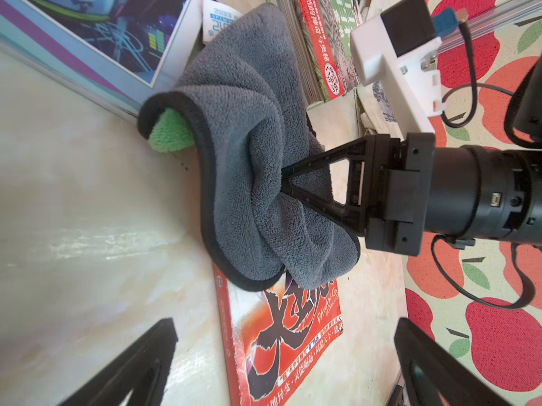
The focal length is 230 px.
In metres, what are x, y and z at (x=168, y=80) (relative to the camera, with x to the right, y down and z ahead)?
(-0.063, -0.071, 0.144)

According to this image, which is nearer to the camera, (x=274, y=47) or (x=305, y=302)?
(x=274, y=47)

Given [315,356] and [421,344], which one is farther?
[315,356]

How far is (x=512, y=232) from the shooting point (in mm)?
118

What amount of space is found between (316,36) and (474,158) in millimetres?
214

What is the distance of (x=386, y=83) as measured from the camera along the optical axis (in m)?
0.14

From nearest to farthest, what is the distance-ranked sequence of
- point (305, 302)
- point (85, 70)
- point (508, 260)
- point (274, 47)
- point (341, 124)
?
1. point (85, 70)
2. point (274, 47)
3. point (305, 302)
4. point (341, 124)
5. point (508, 260)

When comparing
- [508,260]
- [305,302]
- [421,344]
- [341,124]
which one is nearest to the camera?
[421,344]

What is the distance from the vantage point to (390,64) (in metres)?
0.13

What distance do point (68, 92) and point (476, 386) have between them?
0.19m

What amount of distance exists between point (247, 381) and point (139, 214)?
12.9cm

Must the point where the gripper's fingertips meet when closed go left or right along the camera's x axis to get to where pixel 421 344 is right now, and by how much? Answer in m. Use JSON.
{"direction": "right", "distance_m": 0.045}

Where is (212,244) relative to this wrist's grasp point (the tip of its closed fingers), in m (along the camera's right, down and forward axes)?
(-0.043, -0.024, 0.052)

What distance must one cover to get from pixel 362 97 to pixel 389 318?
41.9cm

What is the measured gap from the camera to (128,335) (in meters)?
0.13

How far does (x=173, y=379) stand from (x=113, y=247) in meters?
0.08

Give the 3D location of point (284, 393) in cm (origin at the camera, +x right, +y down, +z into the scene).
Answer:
(1.2, 14.6, 18.8)

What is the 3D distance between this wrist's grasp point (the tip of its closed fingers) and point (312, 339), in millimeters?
154

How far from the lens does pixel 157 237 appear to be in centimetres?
14.0

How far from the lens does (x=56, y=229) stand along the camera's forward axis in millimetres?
109

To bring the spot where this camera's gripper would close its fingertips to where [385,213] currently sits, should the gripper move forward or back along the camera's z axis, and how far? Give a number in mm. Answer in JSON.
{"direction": "forward", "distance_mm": 23}

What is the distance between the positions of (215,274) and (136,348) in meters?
0.09

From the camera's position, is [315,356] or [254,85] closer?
[254,85]

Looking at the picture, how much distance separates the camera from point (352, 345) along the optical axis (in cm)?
31.9

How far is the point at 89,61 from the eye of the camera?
11.8 centimetres

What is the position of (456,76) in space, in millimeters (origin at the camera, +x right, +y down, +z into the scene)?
(493, -315, 564)

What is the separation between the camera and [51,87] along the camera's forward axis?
0.367 feet
